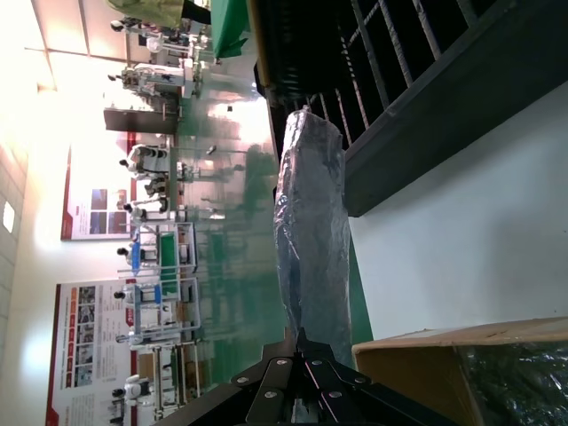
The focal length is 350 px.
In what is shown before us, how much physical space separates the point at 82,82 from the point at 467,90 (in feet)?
25.820

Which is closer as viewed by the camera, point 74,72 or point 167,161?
point 167,161

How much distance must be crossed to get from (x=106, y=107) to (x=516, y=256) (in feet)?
23.825

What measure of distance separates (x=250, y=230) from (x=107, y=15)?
4.673 m

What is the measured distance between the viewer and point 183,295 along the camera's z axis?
6030 millimetres

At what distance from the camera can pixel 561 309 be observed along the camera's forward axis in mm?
337

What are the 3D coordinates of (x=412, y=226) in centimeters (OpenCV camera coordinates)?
(19.5, 2.3, 51.8)

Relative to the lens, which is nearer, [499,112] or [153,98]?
[499,112]

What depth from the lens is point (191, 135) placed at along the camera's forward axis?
255.88 inches

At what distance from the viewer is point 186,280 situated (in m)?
6.007

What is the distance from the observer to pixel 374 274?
0.595 metres

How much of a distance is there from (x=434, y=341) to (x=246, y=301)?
12.246ft

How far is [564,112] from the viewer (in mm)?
334

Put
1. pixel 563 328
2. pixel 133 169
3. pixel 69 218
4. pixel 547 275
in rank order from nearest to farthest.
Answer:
1. pixel 563 328
2. pixel 547 275
3. pixel 133 169
4. pixel 69 218

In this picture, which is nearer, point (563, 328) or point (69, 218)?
point (563, 328)

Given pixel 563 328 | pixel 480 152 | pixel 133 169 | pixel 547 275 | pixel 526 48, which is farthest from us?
pixel 133 169

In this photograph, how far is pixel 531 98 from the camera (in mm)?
352

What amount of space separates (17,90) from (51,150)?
1121mm

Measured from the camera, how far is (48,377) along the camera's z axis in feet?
18.725

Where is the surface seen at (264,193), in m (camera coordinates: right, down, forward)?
(-0.160, -0.175, 3.369)

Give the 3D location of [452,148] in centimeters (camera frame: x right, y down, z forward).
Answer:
(21.3, -7.8, 43.3)

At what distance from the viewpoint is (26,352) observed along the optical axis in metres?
5.687

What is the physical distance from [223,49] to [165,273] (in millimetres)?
5053
